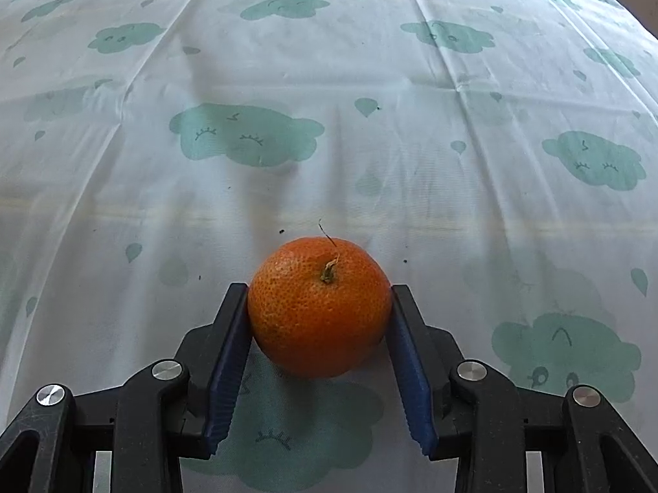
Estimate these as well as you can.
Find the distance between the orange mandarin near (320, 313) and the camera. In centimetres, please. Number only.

9.6

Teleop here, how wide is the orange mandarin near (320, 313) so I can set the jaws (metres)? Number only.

0.039

